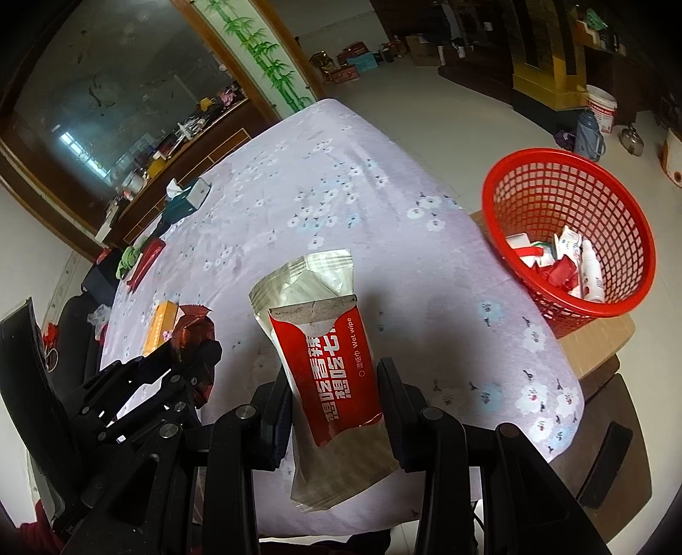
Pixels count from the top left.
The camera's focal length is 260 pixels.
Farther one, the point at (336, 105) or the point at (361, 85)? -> the point at (361, 85)
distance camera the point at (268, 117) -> around 96.1 cm
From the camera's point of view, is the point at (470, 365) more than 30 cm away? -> no
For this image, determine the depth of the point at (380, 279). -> around 25.1 cm
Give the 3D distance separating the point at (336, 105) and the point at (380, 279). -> around 57.4 cm
